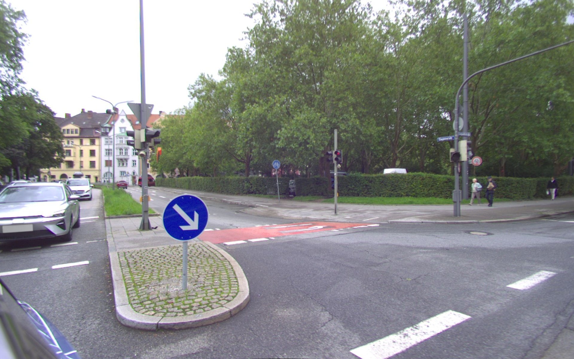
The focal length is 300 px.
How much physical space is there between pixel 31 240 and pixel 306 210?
11.4m

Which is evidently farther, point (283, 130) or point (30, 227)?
point (283, 130)

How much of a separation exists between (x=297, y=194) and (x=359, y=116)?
8084 millimetres

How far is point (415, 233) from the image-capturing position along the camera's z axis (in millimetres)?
9139

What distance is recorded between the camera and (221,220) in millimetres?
12484

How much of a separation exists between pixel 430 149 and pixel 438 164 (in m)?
9.90

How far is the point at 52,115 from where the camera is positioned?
57374mm

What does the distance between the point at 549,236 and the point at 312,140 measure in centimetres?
1132

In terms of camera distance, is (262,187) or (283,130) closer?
(283,130)

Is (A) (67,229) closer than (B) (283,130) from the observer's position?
Yes

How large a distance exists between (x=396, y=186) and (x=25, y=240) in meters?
20.7

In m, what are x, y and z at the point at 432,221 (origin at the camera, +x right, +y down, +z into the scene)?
(5.72, 1.58, 11.34)

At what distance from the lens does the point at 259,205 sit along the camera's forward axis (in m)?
19.5

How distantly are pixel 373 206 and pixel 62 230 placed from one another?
1461 cm

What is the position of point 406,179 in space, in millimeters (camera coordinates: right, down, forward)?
(9055, 95, 21744)

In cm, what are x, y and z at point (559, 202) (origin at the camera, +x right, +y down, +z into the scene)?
(2017, 171, 2170)

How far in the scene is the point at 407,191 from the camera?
71.4 ft

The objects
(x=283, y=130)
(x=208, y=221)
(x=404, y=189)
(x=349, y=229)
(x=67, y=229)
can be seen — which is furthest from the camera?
(x=404, y=189)

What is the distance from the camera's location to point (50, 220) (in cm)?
730

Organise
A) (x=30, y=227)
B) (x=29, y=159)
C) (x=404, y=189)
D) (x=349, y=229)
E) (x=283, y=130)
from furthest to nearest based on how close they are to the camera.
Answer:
(x=29, y=159)
(x=404, y=189)
(x=283, y=130)
(x=349, y=229)
(x=30, y=227)

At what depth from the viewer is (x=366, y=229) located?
983 cm

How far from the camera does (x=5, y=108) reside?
908 inches

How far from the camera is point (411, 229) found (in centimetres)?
1003
